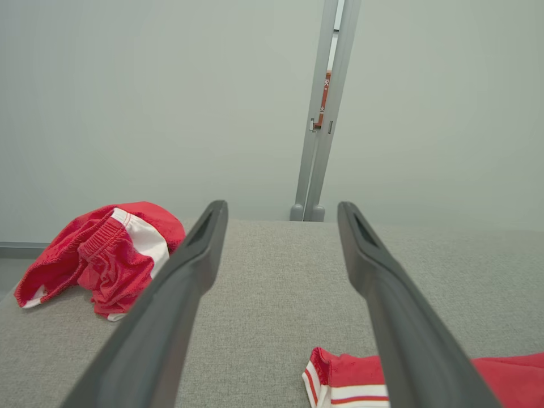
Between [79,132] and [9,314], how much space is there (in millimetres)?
526

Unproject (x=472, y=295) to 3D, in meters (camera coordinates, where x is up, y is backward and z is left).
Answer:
(-0.131, -0.391, -0.288)

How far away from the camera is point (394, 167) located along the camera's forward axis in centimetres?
82.0

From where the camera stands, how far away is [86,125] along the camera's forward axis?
68.9 centimetres

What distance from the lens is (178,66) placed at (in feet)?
2.112

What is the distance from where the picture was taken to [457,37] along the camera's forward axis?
0.656 metres

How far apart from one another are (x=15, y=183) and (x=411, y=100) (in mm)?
1110

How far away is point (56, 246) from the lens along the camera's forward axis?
333 millimetres

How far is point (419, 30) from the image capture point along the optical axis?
64.4cm

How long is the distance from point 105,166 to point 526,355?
2.995ft

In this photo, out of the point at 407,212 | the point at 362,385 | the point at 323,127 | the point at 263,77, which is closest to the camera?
the point at 362,385

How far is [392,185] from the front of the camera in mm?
849

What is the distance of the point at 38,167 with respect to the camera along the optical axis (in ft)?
2.393

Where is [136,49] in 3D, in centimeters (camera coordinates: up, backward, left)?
(35.7, -61.7, 31.2)

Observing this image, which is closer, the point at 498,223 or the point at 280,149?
the point at 280,149

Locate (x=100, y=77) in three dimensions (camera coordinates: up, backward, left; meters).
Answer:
(0.301, -0.639, 0.407)

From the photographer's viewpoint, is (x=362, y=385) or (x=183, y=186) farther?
(x=183, y=186)

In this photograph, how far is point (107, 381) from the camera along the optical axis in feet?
0.173

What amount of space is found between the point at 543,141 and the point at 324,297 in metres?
0.950

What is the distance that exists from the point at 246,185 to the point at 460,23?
683mm

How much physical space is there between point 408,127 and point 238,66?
0.489m

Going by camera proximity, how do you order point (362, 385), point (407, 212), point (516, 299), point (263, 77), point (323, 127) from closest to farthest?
point (362, 385) → point (516, 299) → point (263, 77) → point (323, 127) → point (407, 212)
